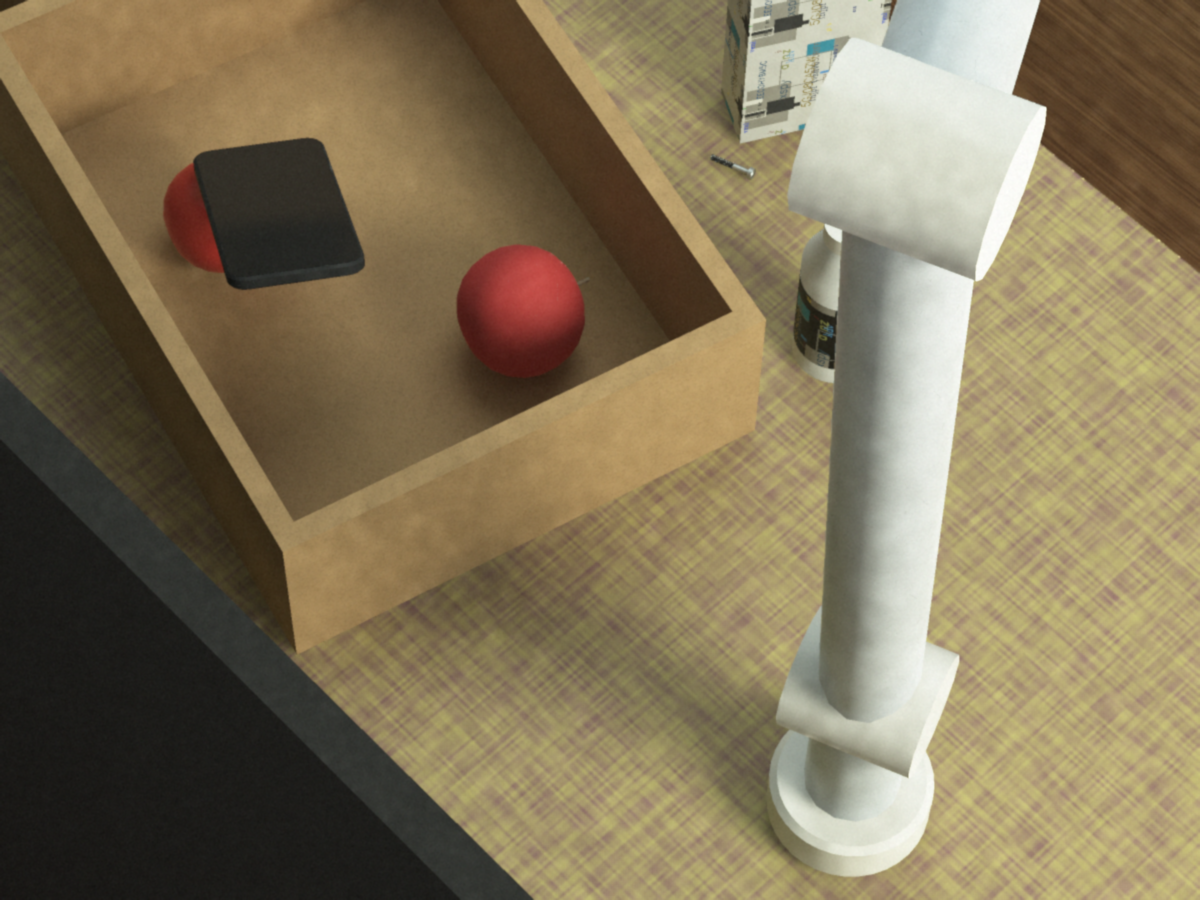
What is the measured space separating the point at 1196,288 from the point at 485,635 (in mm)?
484

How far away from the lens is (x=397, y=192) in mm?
2107

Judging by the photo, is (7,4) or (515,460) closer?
(515,460)

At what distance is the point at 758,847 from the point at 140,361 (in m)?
0.452

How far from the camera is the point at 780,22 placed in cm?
203.5

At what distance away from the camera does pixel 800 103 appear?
211.3 centimetres

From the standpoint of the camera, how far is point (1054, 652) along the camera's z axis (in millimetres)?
1958

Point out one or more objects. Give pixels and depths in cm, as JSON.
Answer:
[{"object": "phone", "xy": [277, 214], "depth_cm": 196.4}]

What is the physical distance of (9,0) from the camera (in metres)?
2.525

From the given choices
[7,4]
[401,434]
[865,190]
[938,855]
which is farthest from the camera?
[7,4]

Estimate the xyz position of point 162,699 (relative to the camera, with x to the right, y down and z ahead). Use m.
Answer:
(-0.184, 0.105, 1.461)

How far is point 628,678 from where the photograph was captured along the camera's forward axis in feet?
6.385

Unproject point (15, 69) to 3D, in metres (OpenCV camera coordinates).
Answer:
(-0.337, -0.220, 2.005)

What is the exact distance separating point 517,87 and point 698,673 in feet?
1.296

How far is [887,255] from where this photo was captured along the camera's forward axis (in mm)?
1287

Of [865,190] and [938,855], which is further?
[938,855]

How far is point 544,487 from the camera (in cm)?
194.7

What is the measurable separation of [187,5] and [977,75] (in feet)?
2.998
